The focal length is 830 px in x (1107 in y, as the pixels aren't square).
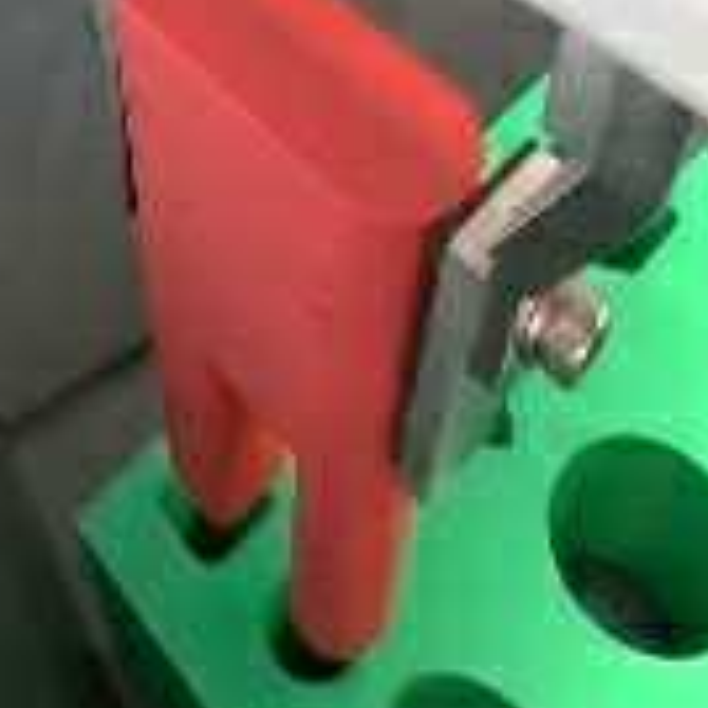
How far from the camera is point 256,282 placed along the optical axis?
0.140m

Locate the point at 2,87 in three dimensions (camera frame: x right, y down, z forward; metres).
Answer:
(-0.125, -0.072, 0.287)

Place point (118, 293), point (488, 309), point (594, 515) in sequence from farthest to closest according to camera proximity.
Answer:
point (118, 293) → point (594, 515) → point (488, 309)

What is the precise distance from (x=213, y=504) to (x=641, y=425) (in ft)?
0.412

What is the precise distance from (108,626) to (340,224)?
0.174 m

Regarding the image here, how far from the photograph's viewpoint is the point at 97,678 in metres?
0.241

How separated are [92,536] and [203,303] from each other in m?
0.089

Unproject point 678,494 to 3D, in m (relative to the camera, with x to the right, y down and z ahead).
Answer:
(0.093, 0.031, 0.253)

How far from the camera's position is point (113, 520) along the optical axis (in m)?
0.223

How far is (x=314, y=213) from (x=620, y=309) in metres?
0.177

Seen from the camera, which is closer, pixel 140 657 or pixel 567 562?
pixel 140 657

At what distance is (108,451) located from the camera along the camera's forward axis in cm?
29.5

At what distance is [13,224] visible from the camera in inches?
11.39

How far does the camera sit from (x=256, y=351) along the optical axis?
150 mm

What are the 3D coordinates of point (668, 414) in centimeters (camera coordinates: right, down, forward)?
(8.9, 1.4, 25.3)

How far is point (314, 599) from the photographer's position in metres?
0.180

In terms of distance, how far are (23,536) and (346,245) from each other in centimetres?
17.4

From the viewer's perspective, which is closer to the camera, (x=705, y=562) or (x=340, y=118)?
(x=340, y=118)

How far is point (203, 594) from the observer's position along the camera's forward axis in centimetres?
21.3

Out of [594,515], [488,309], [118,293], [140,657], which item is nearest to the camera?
[488,309]

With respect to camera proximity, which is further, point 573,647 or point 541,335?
point 573,647

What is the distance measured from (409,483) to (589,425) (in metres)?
0.119

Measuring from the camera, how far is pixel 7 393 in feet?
0.950
